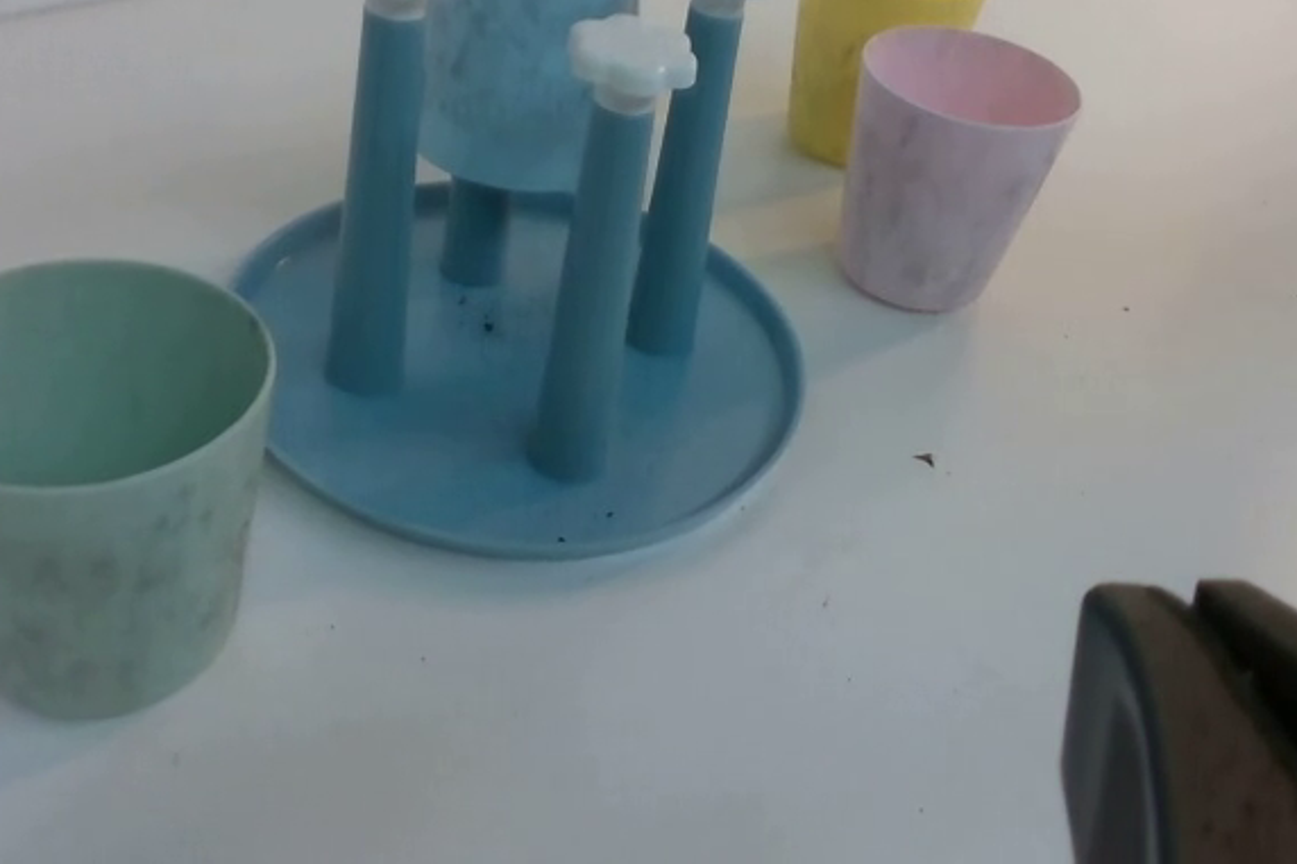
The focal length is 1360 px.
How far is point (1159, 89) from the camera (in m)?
0.730
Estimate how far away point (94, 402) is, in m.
0.339
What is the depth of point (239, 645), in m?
0.345
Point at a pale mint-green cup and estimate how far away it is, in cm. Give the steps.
Location: (98, 386)
Edges: (102, 261), (102, 715)
Span in pixels = 715 - 261 = 454 px
Real span ~ 10.6 cm
Depth = focal length * real span / span in pixels = 1360 * 10.6 / 454 = 31.8 cm
